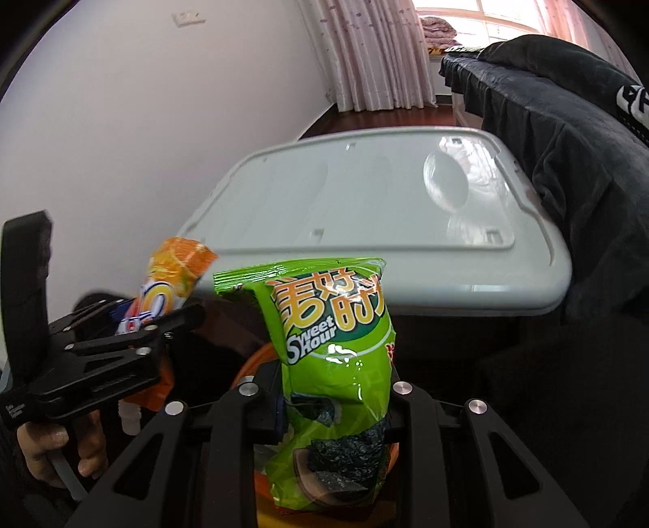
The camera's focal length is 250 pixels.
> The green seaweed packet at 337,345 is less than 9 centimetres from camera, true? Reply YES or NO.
YES.
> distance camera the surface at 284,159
52.9 centimetres.
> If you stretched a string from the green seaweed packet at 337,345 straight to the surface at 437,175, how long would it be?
37.4 centimetres.
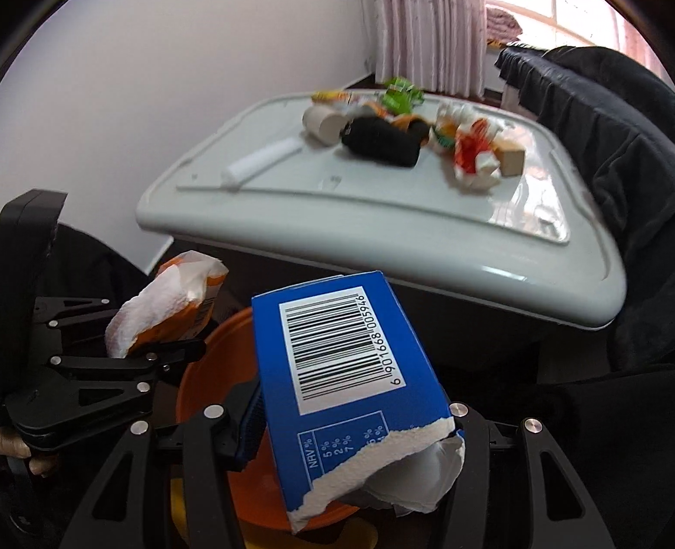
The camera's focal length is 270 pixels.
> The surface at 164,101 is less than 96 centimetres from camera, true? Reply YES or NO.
YES.
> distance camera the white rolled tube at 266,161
30.7 centimetres.
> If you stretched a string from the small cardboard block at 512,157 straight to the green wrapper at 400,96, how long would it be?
19.4 centimetres.
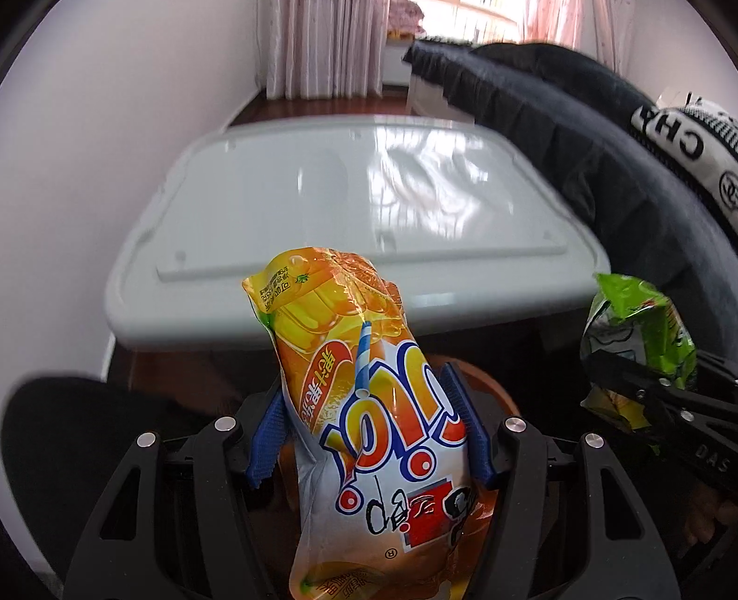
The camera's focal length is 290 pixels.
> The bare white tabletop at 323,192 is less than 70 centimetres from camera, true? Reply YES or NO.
YES.
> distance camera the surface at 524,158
45.6 centimetres.
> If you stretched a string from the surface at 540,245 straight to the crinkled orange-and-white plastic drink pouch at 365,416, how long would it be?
33.4 centimetres.
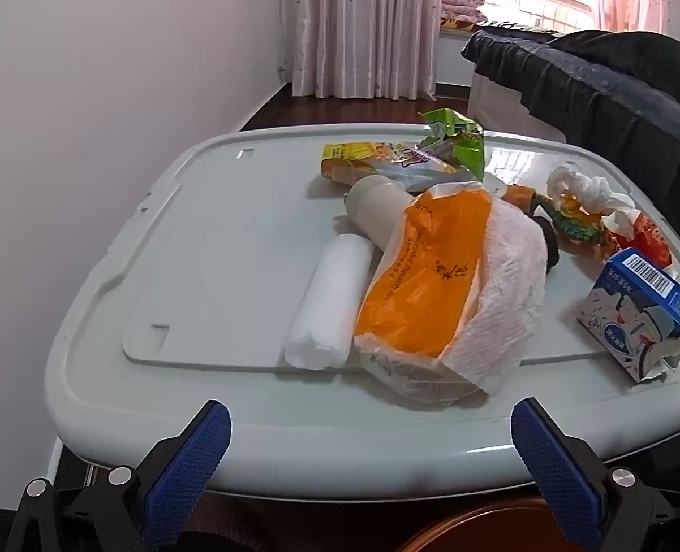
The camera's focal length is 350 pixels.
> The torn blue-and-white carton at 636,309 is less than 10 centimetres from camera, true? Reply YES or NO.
NO.
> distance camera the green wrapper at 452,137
33.7 centimetres.
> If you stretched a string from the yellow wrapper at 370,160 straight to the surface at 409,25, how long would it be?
177.4 centimetres.
